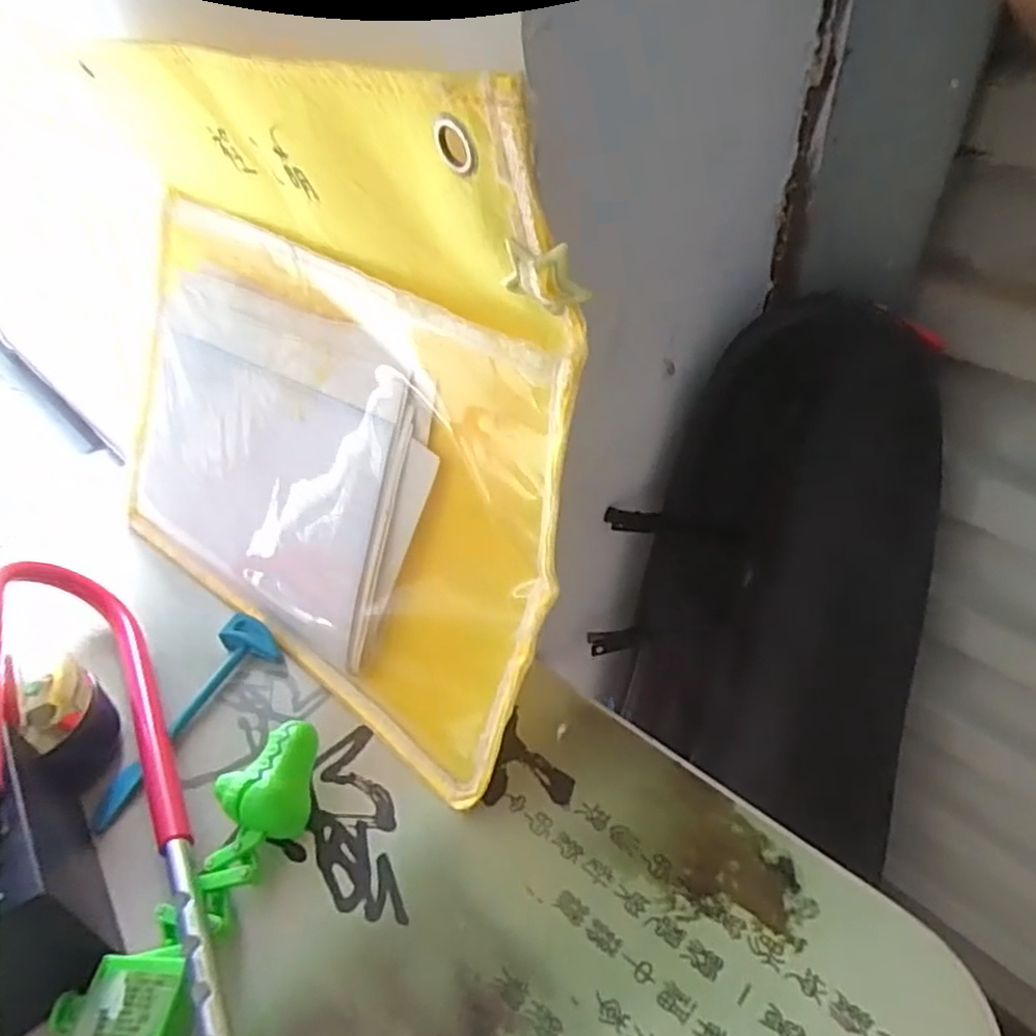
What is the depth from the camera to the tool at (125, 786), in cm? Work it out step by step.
Opposite edges: (91, 821), (277, 644)
Physical size across the view ≈ 12.9 cm
Apparent size = sqrt((277 - 91)^2 + (821 - 644)^2) = 257 px
Focal length ≈ 710 px
Depth = focal length * physical size / apparent size = 710 * 12.9 / 257 = 35.6 cm
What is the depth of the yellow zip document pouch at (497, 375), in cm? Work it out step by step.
Opposite edges: (441, 73), (460, 811)
Physical size across the view ≈ 35.2 cm
Apparent size = sqrt((460 - 441)^2 + (811 - 73)^2) = 738 px
Depth = focal length * physical size / apparent size = 710 * 35.2 / 738 = 33.9 cm
